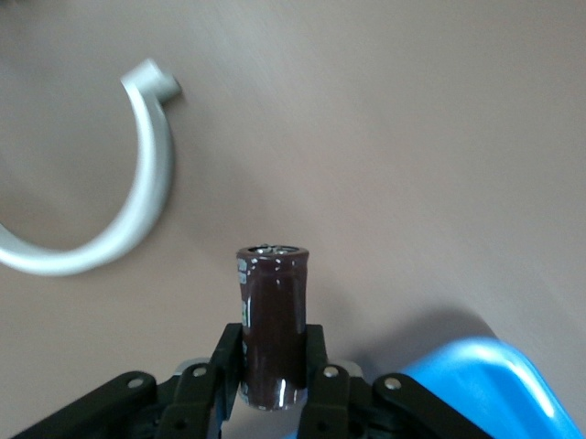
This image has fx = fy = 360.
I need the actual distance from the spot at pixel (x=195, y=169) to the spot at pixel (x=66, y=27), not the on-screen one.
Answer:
13.9 cm
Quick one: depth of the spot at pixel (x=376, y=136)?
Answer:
23.4 cm
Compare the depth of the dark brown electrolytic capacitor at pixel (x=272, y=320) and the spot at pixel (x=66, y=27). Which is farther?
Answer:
The spot at pixel (x=66, y=27)
